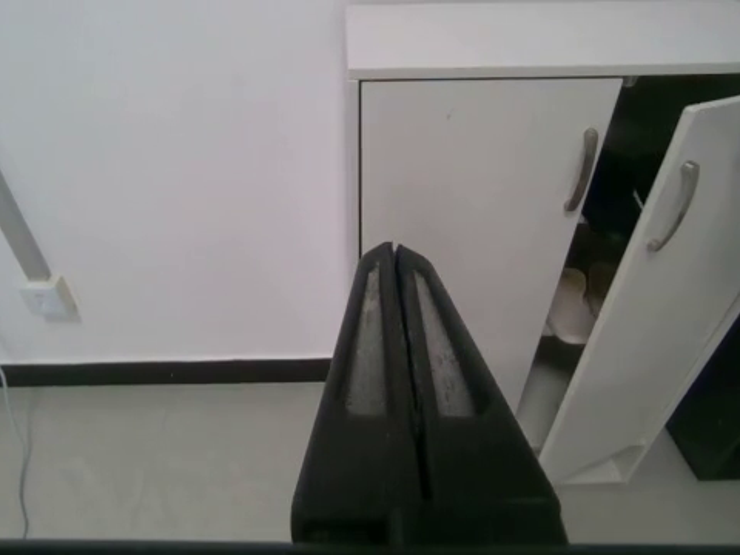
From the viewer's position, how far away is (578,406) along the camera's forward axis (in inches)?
27.21

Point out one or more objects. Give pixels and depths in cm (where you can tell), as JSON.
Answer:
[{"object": "cabinet", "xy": [586, 19]}, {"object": "pale slipper", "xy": [574, 306], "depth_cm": 79.6}]

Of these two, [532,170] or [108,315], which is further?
[108,315]

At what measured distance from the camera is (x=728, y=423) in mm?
844

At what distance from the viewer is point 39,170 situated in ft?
2.504

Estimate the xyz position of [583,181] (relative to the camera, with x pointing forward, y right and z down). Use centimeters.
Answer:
(50.5, 20.8, -9.4)

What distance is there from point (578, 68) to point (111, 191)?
0.688m

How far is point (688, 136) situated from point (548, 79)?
12.2 cm

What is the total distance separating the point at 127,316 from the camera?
96.2cm

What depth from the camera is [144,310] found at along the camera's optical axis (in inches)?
37.63

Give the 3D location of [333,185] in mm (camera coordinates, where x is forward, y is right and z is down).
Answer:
(803, -58, -145)

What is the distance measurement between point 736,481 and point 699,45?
860 mm

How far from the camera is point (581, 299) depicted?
80.8 cm

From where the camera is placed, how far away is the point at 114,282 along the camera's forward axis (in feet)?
2.978

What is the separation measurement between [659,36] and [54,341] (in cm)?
110.1

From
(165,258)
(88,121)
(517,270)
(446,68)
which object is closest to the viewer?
(446,68)

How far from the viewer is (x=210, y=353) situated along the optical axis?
3.408ft

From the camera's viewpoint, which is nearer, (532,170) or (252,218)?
(532,170)
